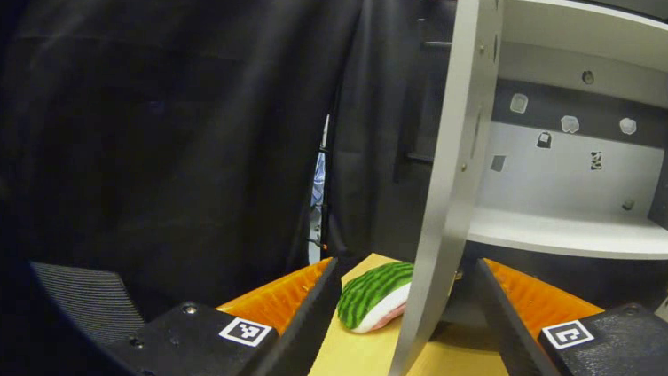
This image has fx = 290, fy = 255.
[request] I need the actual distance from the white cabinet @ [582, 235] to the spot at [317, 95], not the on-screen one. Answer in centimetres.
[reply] 66.4 cm
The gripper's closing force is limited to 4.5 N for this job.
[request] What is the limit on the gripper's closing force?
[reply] 4.5 N
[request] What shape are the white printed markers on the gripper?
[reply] Roughly square
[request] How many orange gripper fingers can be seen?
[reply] Two
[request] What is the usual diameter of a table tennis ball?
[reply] A standard table tennis ball is 40 millimetres across.
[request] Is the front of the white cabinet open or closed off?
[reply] The front of the white cabinet is open, so its inside can be seen.
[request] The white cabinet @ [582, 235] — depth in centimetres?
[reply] 35.3 cm
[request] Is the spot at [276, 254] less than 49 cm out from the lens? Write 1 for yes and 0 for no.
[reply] 0
